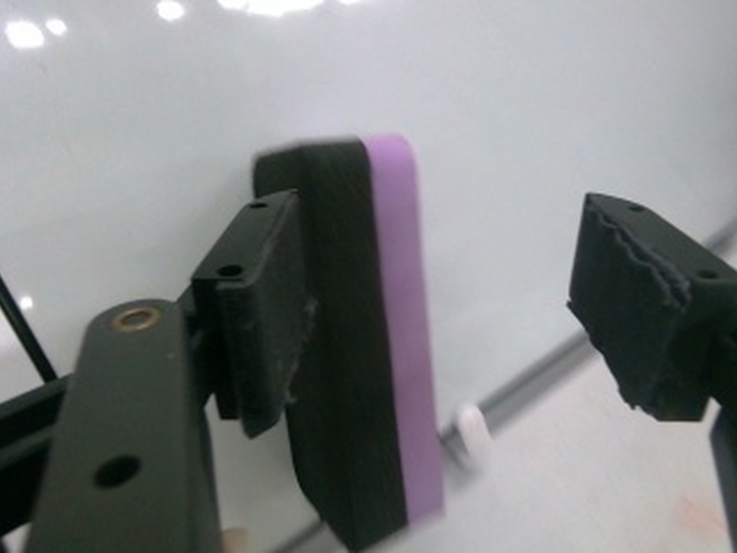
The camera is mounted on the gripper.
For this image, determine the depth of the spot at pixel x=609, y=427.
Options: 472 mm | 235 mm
235 mm
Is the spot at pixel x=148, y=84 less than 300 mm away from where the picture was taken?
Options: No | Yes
Yes
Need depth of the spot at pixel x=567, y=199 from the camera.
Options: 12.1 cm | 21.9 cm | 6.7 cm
21.9 cm
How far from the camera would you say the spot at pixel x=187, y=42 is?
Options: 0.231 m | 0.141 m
0.141 m
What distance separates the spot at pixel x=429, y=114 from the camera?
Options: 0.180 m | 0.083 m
0.180 m
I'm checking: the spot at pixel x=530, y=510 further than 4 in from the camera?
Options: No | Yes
Yes
